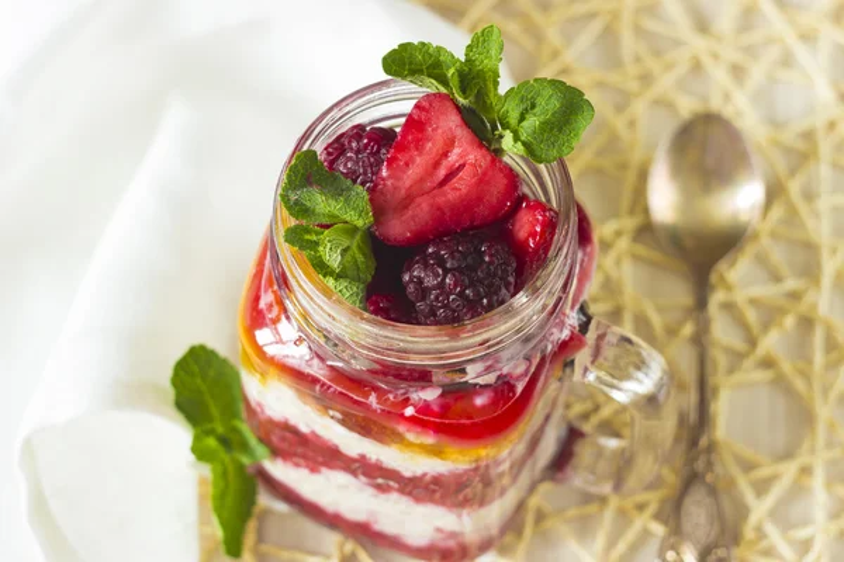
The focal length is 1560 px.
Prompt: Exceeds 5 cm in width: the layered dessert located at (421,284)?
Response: Yes.

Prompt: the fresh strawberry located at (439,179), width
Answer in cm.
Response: Roughly 3.0 cm.

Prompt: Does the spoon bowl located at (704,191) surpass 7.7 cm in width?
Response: No.

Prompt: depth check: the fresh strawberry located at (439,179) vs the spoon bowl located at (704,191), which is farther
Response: The spoon bowl.

